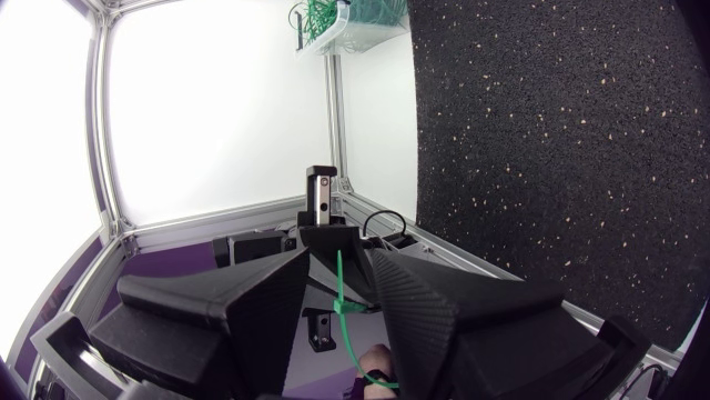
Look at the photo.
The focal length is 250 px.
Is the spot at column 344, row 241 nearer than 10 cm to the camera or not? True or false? false
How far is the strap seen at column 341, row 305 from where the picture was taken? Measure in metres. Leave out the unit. 0.116
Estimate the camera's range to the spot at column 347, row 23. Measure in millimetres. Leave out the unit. 361
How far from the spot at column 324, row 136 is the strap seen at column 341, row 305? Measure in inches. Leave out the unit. 28.5
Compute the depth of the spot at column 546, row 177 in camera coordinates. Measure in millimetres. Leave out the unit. 251
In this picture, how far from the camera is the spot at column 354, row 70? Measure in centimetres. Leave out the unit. 66.2
